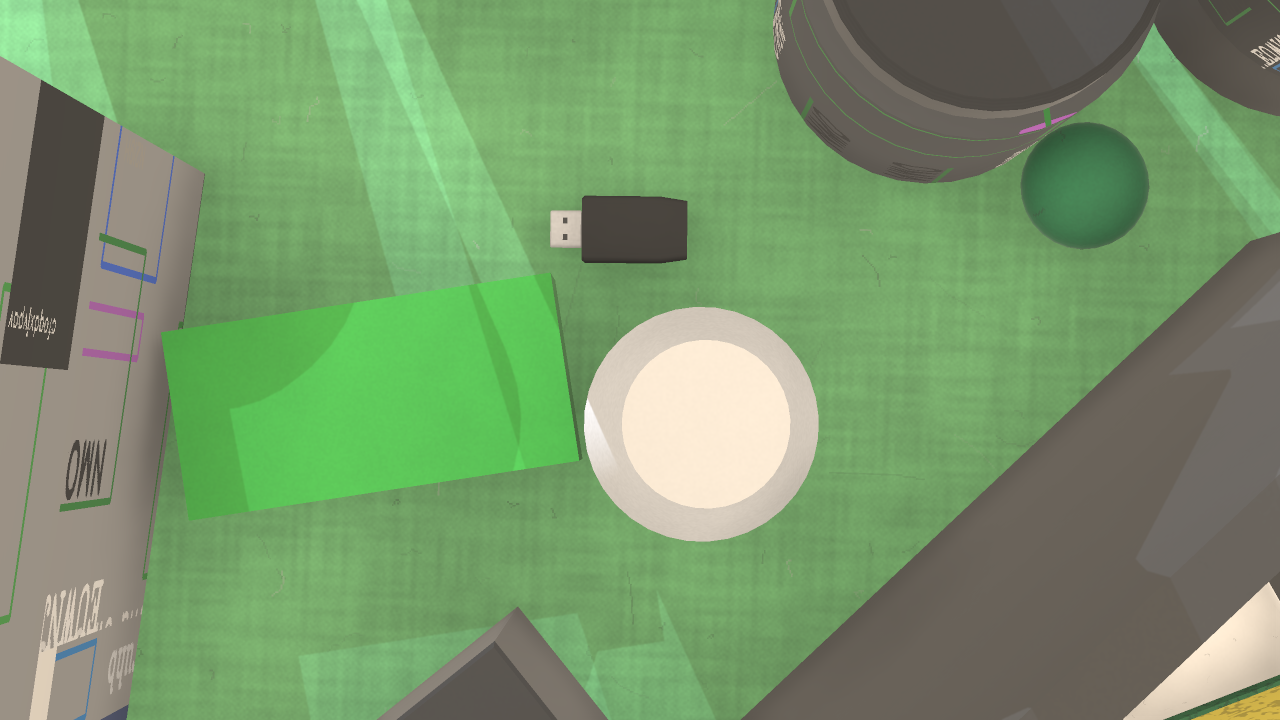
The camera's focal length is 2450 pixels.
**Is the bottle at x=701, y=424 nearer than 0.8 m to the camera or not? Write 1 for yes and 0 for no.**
1

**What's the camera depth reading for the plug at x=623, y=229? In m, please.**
0.541 m

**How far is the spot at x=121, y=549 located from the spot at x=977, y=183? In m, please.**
0.204 m

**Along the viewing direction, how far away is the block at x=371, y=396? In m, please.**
0.519 m

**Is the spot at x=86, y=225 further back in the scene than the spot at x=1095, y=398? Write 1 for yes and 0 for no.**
0

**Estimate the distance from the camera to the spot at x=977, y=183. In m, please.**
0.549 m

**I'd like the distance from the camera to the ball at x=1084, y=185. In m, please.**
0.522 m

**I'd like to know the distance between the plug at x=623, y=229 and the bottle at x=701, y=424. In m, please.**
0.113 m

